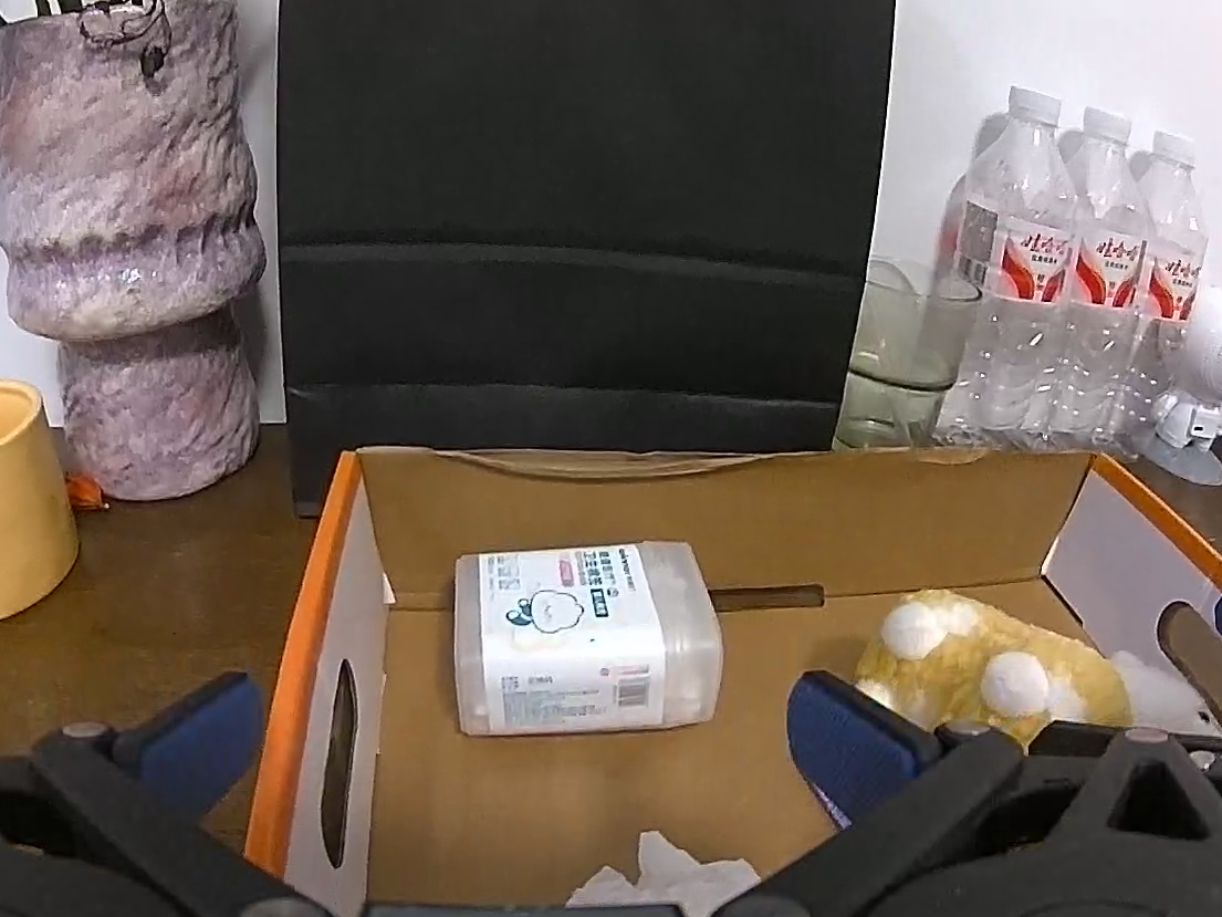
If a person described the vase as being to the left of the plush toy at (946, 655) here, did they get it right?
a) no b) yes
b
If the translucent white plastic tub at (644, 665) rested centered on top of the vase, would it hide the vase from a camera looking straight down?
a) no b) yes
a
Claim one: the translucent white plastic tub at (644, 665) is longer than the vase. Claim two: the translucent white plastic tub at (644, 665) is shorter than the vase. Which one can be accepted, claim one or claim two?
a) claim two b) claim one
a
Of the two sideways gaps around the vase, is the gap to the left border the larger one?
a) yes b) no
b
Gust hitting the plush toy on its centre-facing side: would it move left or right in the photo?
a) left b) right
b
